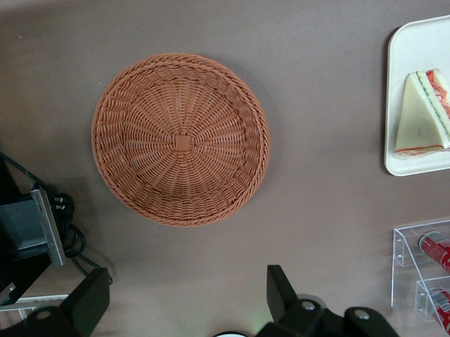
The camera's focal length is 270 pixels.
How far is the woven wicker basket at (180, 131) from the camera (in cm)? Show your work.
Actual size ≈ 28.8 cm
Opposite edges: (92, 139), (268, 139)
Apparent size = 268 - 92 = 176 px
Depth = focal length · actual size / apparent size = 270 · 28.8 / 176 = 44.2 cm
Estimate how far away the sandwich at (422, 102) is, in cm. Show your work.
Actual size ≈ 14.5 cm
Opposite edges: (422, 71), (422, 154)
Apparent size = 154 - 71 = 83 px
Depth = focal length · actual size / apparent size = 270 · 14.5 / 83 = 47.2 cm
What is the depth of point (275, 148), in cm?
50.6
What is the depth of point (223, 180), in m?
0.511
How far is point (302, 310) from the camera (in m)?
0.104
